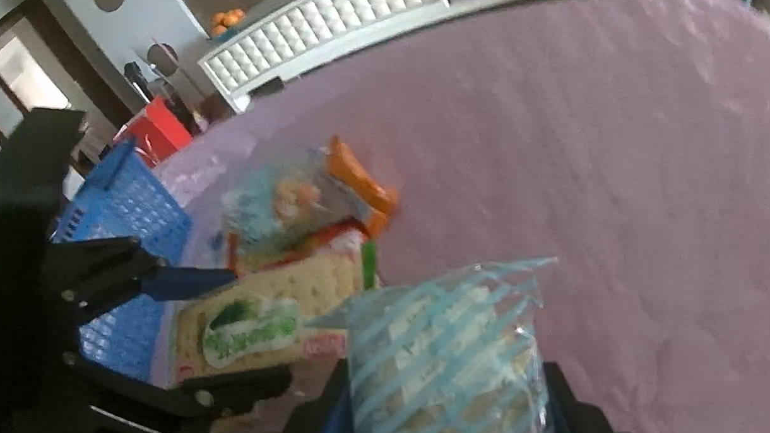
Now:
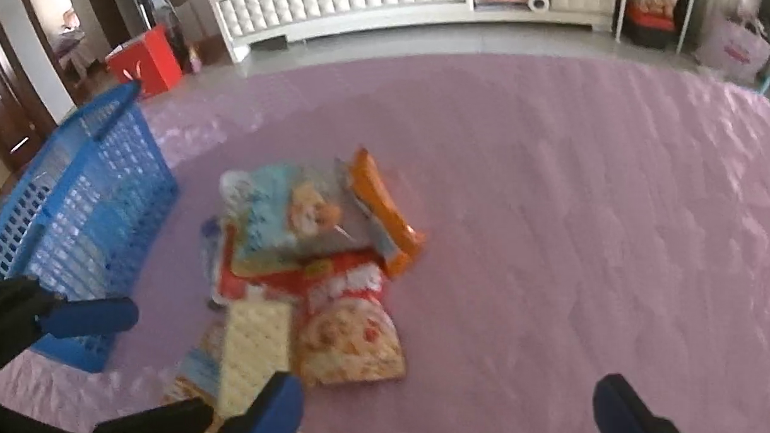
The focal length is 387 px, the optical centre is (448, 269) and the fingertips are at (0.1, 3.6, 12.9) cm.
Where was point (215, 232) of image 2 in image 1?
[220, 243]
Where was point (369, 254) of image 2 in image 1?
[350, 222]
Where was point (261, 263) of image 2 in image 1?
[262, 256]
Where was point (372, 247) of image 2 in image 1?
[352, 215]
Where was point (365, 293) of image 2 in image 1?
[348, 255]
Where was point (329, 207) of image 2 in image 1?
[306, 189]
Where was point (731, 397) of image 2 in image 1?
[743, 274]
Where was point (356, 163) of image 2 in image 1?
[331, 149]
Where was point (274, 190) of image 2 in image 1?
[260, 190]
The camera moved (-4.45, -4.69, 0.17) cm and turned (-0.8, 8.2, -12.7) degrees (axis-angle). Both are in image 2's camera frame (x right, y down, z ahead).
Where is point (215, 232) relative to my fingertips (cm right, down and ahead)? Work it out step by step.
Same point in image 1: (220, 243)
Lens distortion: large, but it mostly cancels out here
With the camera's turn undone = (220, 243) rotated by (0.8, -8.2, 12.7) degrees = (151, 173)
Parallax in x = 151 − 215 = -64 px
Pixels from centre = 151 − 448 = -297 px
Depth = (focal length × move right − pixels from centre × move ahead) / parallax = (387 × (-4.45) − (-297) × 0.17) / (-64) = (-1722.15 − (-50.49)) / (-64) = -1671.66 / (-64) = 26.1 cm
Right of the camera ≈ -18.1 cm
Down from the camera ≈ -2.9 cm
From the fingertips = (right, down, depth) − fingertips = (-18.1, -2.9, 26.1) − (0.1, 3.6, 12.9) = (-18.2, -6.5, 13.2) cm
Between the fingers? no
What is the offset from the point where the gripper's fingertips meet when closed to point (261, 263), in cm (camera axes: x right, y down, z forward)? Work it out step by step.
Same point in image 1: (262, 256)
Lens distortion: too large to triangulate
Depth ≈ 24.1 cm
Right of the camera ≈ -12.7 cm
Down from the camera ≈ -0.4 cm
From the fingertips = (right, down, depth) − fingertips = (-12.7, -0.4, 24.1) − (0.1, 3.6, 12.9) = (-12.8, -4.0, 11.2) cm
Between the fingers? no
